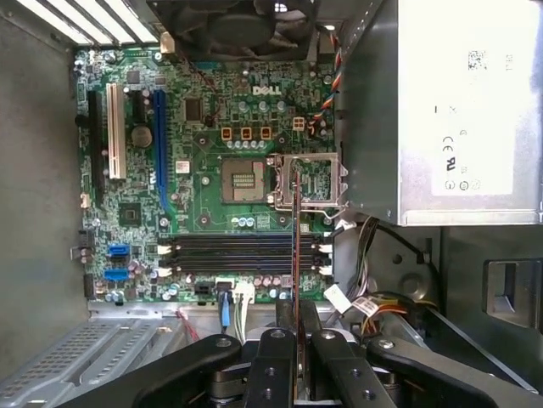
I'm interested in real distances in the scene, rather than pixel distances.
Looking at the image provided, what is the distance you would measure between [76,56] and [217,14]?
0.641 ft

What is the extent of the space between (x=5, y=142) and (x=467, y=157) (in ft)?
0.990

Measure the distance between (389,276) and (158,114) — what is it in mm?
273

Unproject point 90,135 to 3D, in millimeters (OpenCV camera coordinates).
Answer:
(-171, -67, 313)

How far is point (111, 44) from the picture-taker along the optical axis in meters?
0.308

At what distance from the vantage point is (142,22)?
26.6 centimetres

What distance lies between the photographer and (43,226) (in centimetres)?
27.5

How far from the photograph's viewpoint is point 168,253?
1.034 feet

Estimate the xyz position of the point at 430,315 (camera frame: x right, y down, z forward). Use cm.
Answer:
(13.7, 9.3, 28.7)

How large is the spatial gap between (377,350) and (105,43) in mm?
339

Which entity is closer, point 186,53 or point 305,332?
point 305,332

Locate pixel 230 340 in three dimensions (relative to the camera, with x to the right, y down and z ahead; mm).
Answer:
(-14, 44, 111)

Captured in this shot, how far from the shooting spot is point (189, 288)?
0.328m

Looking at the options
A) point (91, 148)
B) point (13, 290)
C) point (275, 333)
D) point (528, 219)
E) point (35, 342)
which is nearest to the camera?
point (275, 333)

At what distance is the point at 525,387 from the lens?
0.613 feet

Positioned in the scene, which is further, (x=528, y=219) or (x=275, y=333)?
(x=528, y=219)

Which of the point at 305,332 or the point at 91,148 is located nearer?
the point at 305,332

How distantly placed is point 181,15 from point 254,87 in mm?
129

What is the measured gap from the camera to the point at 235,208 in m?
0.321

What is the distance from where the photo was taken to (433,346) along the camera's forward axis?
0.774 ft

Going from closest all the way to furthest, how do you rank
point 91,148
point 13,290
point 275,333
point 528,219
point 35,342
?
point 275,333 < point 528,219 < point 13,290 < point 35,342 < point 91,148

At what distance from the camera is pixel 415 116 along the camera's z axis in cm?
17.4

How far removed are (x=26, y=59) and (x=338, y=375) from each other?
0.315 meters
